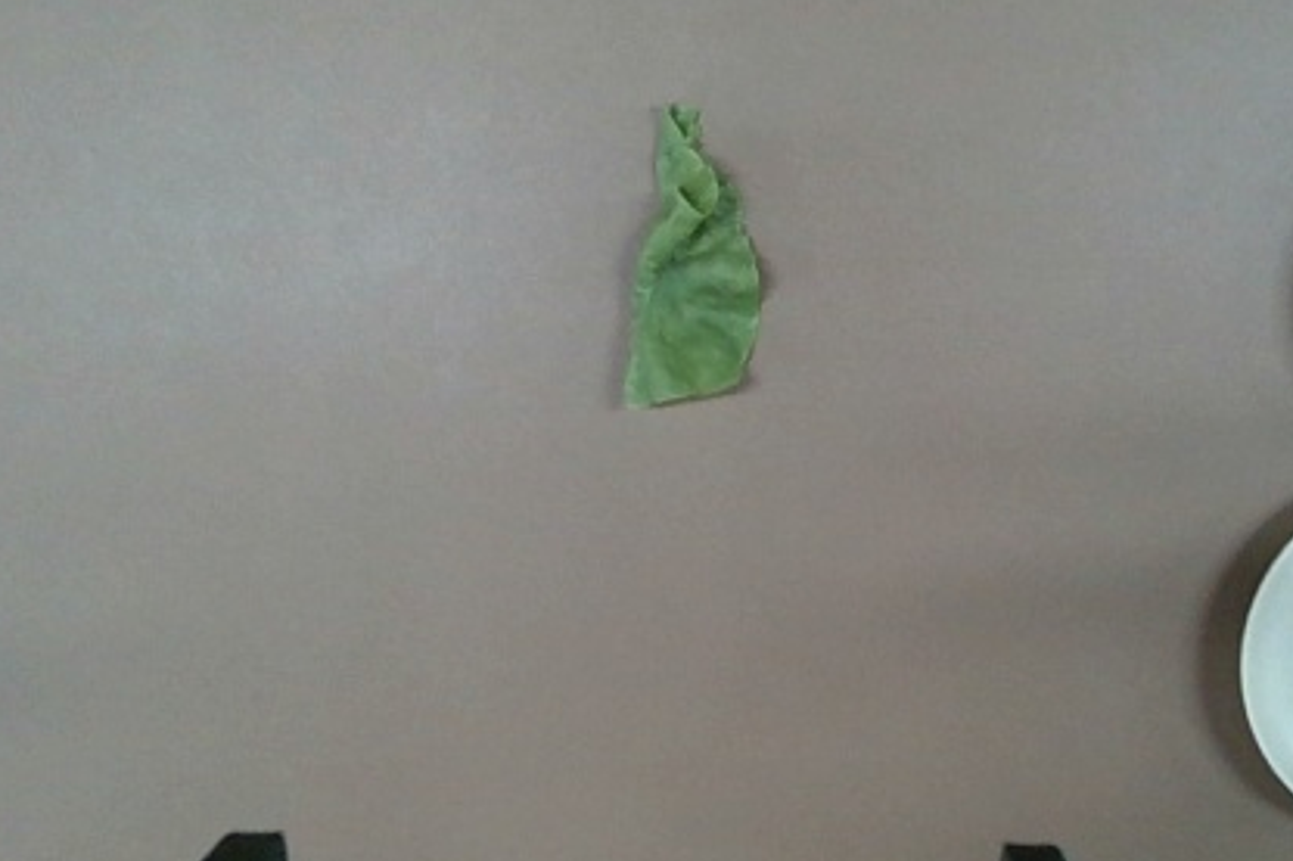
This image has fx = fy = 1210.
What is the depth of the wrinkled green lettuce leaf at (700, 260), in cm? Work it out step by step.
True size ≈ 5.8 cm
Opposite edges: (642, 255), (757, 265)
Apparent size = sqrt((757 - 642)^2 + (265 - 255)^2) = 115 px
Distance = focal length * true size / apparent size = 1210 * 5.8 / 115 = 61.0 cm
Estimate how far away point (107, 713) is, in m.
0.653
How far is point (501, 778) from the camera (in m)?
0.655
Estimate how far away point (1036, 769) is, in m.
0.651
